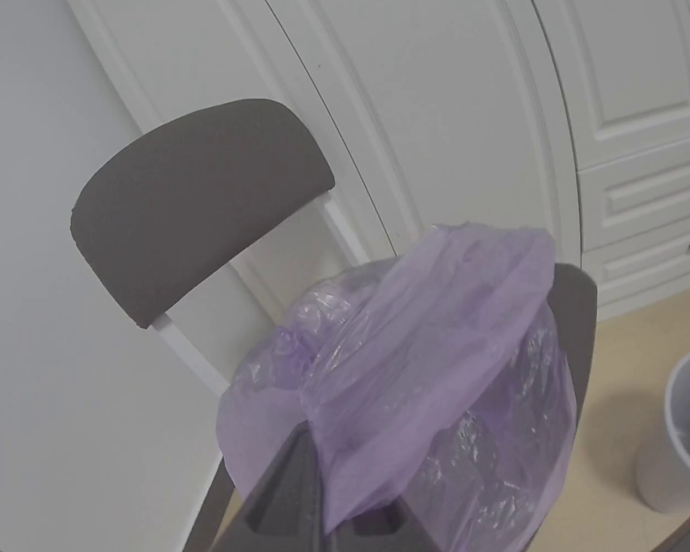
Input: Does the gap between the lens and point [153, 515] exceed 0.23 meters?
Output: yes
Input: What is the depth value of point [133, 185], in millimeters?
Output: about 284 millimeters
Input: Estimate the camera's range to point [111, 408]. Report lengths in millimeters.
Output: about 489 millimeters
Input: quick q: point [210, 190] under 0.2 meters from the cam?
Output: no
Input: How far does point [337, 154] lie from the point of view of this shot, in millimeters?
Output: about 511 millimeters
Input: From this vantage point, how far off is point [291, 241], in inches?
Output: about 25 inches
